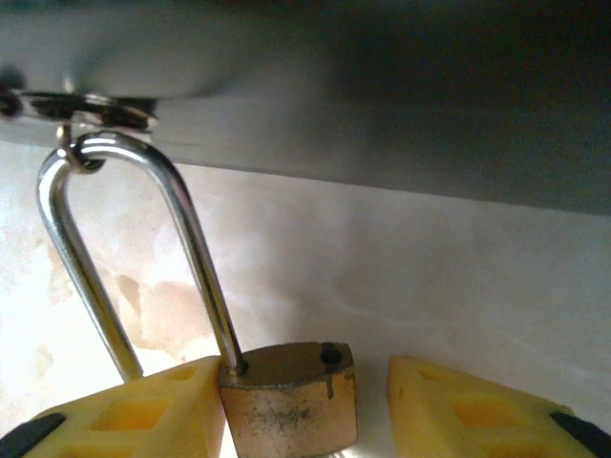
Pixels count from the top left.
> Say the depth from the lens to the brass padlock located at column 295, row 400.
~3.1 inches
